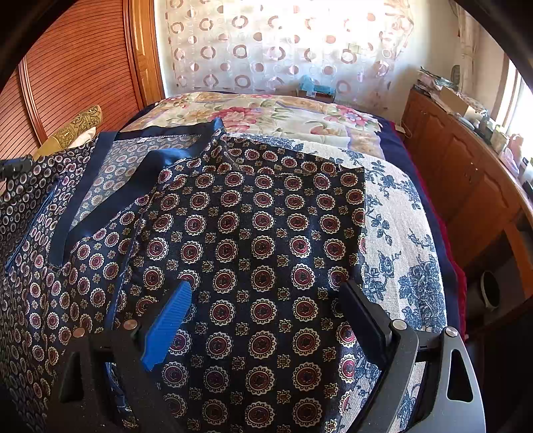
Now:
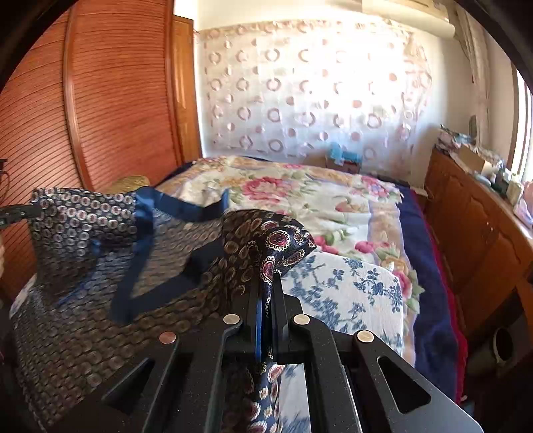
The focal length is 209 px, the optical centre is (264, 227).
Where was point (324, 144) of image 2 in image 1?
[295, 78]
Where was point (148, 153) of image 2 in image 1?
[106, 100]
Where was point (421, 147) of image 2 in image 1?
[399, 85]
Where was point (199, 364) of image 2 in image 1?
on the gripper
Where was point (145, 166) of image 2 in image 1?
[104, 114]
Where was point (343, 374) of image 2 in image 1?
on the gripper
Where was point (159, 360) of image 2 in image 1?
on the gripper
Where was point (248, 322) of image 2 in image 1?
on the gripper
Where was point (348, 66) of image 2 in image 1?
[321, 4]
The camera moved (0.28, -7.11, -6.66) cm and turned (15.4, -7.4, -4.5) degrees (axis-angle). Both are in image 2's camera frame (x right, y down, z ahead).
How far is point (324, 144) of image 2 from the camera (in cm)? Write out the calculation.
Same point in image 1: (295, 78)
Lens distortion: too large to triangulate
Depth ≈ 167.5 cm
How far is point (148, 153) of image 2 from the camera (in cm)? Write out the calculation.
Same point in image 1: (106, 100)
Lens distortion: too large to triangulate
Depth ≈ 102.2 cm
